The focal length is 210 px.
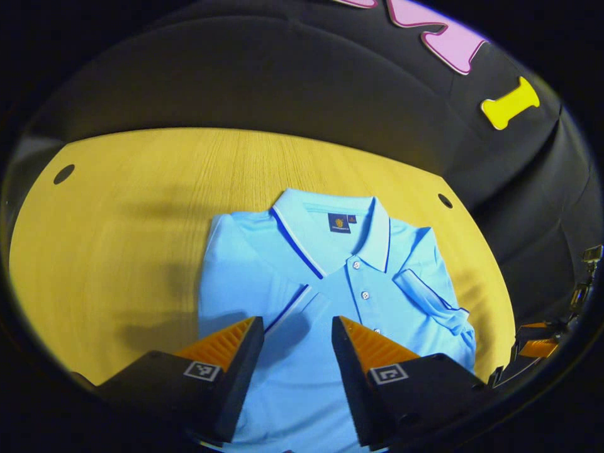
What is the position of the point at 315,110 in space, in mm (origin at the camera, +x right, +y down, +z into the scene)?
(23, -222, 286)

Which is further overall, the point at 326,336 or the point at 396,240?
the point at 396,240

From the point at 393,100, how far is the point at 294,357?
0.423 m

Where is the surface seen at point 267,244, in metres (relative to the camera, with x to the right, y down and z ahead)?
(-0.035, 0.020, 0.200)

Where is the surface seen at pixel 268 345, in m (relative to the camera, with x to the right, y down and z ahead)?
(-0.028, 0.110, 0.137)

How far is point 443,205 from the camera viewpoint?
412mm

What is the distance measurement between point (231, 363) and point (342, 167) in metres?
0.352

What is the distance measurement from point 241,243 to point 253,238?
0.015m

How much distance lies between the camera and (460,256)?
313mm

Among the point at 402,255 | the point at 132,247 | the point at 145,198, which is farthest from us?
the point at 402,255

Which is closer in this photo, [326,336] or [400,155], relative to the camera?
[326,336]

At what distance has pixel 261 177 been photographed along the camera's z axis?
0.879 ft

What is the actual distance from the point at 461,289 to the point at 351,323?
285 mm

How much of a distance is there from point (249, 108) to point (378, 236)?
11.91 inches

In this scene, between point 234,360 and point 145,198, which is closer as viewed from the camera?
point 234,360

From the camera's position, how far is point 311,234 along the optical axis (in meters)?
0.218

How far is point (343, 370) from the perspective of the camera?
0.305ft

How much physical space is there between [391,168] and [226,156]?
0.342 metres

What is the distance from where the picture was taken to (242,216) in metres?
0.206

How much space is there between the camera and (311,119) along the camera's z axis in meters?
0.307

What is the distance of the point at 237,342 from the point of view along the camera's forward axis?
0.325ft

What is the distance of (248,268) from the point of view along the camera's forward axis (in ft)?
0.578

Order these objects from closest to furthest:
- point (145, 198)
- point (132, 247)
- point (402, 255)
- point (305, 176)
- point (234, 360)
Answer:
point (234, 360), point (132, 247), point (145, 198), point (402, 255), point (305, 176)
